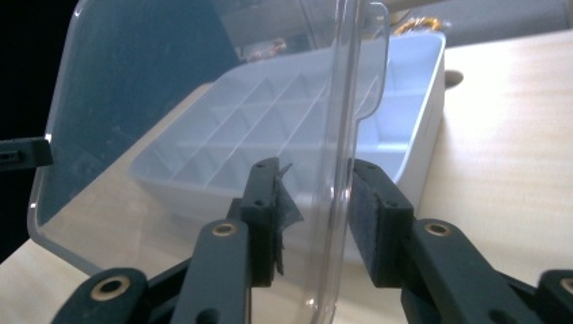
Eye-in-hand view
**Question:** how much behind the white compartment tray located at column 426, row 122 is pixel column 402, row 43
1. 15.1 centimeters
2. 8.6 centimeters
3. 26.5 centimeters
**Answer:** 2

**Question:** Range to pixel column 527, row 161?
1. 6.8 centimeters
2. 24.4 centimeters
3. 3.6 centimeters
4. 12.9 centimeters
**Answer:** 2

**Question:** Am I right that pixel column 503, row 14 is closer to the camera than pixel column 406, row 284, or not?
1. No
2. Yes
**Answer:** 1

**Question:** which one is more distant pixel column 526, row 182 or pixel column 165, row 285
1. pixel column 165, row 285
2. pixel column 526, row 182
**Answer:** 2

